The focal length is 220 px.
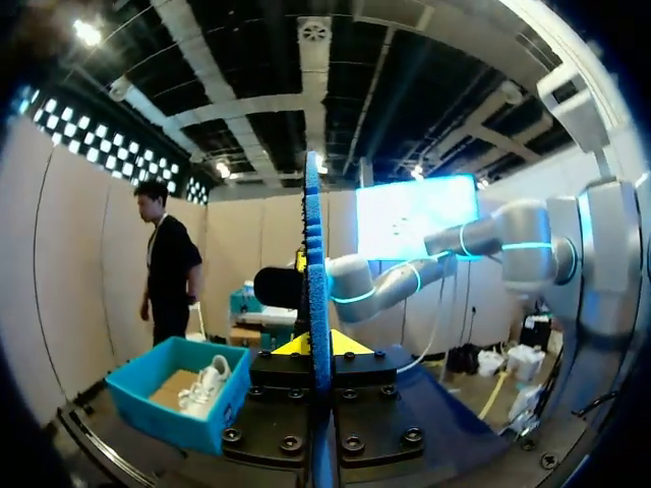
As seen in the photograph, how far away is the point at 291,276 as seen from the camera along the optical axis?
334 mm

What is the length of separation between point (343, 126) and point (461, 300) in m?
4.465

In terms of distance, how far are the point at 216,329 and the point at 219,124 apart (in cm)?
452.6

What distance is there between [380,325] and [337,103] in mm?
4224

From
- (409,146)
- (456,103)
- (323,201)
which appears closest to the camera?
(323,201)

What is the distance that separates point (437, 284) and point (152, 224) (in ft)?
10.405

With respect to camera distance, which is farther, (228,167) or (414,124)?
(228,167)

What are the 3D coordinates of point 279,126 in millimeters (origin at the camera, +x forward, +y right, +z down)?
(4506, -1055, -2955)

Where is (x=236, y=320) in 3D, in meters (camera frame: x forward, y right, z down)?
(1.813, -0.805, 0.666)

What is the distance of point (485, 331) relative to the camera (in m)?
1.958

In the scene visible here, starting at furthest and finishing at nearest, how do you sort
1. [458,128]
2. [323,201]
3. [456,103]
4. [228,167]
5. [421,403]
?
[228,167], [458,128], [456,103], [323,201], [421,403]

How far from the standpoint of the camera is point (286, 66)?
8.864ft

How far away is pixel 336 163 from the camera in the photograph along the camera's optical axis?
5881mm

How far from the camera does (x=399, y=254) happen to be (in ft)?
5.483

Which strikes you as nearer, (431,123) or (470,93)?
(470,93)

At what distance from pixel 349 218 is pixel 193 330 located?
2.051 meters

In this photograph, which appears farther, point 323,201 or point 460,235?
point 323,201

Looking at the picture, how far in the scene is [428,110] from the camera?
357.8 centimetres

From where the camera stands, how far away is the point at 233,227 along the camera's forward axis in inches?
96.47

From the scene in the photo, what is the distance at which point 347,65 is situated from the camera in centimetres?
273.8

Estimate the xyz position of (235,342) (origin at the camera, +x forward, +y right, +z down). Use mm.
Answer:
(1643, -763, 810)

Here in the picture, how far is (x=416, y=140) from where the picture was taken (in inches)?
188.00

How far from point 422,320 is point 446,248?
1817mm
